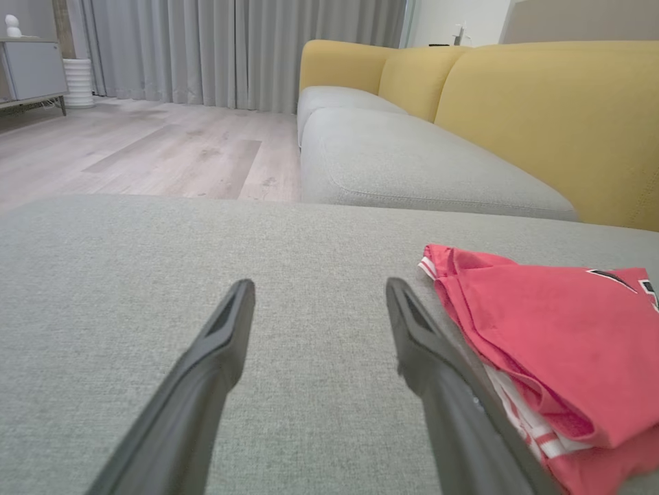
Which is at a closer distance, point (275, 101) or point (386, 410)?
point (386, 410)

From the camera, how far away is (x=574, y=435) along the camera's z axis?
152mm

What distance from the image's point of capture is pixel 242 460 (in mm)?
151

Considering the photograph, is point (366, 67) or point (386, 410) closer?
point (386, 410)

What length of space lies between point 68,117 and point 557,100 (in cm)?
285.4

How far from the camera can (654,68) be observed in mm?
640

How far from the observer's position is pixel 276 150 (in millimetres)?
2081

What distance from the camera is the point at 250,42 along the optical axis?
3.14 m

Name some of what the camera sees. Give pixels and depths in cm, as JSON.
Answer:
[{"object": "garment", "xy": [565, 331], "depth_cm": 20.8}]

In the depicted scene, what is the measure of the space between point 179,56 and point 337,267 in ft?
11.97

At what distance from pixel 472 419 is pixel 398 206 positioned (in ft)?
1.98

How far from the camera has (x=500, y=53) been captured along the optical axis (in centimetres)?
117.9

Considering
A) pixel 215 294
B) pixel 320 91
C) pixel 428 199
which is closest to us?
pixel 215 294

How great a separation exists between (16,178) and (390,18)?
319.3cm

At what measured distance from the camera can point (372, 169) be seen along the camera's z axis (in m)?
0.69

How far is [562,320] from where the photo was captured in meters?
0.21

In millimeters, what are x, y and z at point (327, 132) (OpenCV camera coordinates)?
(-6, -349, 1035)

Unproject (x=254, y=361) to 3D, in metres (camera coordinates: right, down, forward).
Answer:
(-0.045, 0.069, 0.197)
